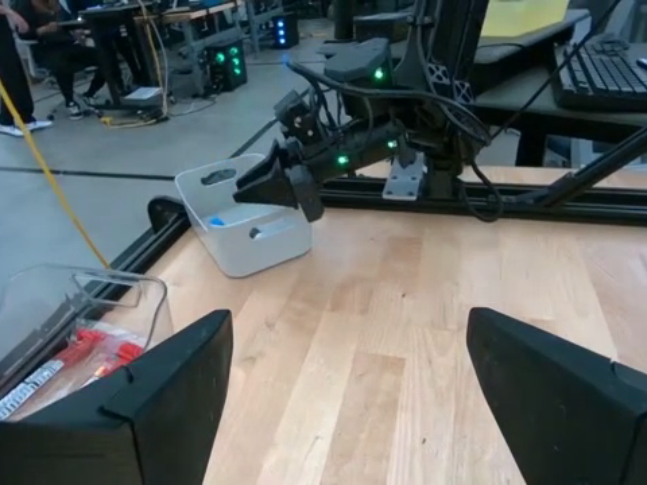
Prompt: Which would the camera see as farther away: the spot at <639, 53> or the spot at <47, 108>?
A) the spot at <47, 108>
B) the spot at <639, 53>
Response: A) the spot at <47, 108>

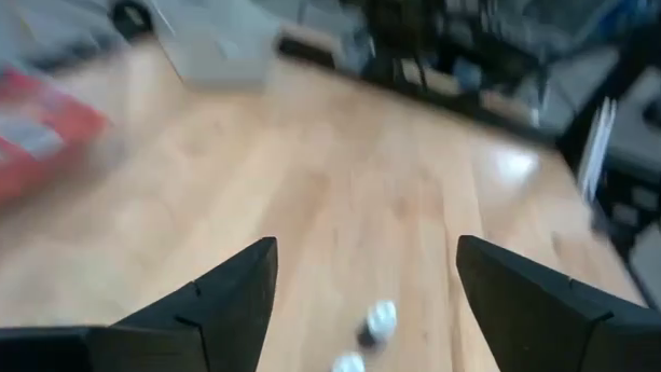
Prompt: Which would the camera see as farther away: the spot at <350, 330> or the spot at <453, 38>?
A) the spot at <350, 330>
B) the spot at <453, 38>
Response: B) the spot at <453, 38>

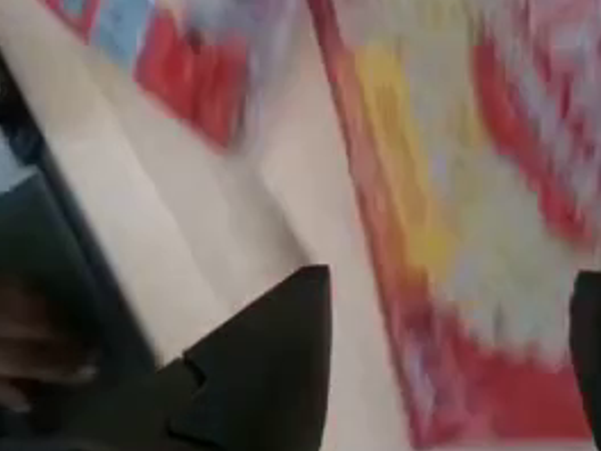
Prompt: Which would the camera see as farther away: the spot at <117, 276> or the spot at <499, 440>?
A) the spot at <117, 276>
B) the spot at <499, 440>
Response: A) the spot at <117, 276>

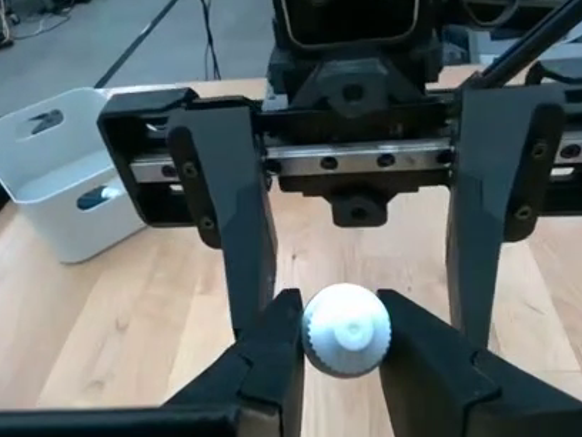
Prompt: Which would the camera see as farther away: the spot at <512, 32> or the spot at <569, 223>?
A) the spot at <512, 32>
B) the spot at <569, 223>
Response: A) the spot at <512, 32>

